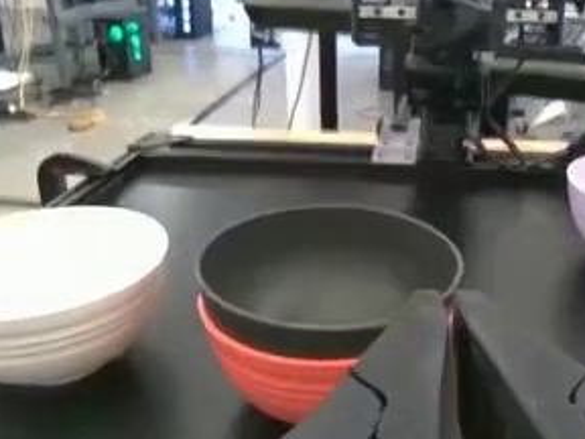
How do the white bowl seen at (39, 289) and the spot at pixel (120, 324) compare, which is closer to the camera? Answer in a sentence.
Looking at the white bowl seen at (39, 289) and the spot at pixel (120, 324), the camera sits closer to the spot at pixel (120, 324).
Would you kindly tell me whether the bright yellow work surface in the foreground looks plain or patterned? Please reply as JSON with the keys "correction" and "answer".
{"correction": "The work surface is black, not bright yellow.", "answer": "plain"}
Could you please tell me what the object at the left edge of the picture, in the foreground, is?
A white bowl
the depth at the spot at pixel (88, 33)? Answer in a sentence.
The spot at pixel (88, 33) lies at roughly 196.4 in from the camera.
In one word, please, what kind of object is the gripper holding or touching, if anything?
Bowl
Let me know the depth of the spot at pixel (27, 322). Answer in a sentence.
The camera is separated from the spot at pixel (27, 322) by 15.0 in.
